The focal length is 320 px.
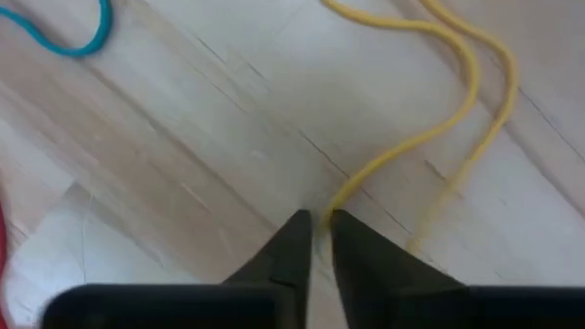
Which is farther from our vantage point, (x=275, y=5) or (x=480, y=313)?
(x=275, y=5)

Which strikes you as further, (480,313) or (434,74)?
(434,74)

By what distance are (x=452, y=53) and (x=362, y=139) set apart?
0.116 ft

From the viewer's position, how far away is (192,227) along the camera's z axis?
0.329 feet

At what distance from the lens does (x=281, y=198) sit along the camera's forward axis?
0.099 meters

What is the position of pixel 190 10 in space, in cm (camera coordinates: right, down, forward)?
(-2.8, -4.2, 8.7)

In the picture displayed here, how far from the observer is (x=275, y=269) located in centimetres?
6.4

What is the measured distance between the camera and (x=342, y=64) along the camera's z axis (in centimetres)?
9.1

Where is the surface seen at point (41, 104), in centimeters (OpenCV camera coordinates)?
(-7.3, -1.7, 9.1)

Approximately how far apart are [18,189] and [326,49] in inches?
4.04

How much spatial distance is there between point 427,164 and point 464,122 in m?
0.017

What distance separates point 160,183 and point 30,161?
0.039m

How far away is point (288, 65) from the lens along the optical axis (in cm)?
9.1

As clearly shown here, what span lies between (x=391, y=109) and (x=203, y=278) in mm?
80

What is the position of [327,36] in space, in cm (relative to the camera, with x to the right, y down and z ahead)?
(1.0, -3.6, 8.9)

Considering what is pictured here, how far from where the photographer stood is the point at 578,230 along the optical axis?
4.11 inches

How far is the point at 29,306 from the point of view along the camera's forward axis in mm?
105

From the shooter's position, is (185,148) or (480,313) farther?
(185,148)

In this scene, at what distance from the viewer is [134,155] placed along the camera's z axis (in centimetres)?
9.5

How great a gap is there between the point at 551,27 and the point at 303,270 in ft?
0.321

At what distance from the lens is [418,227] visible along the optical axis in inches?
4.04
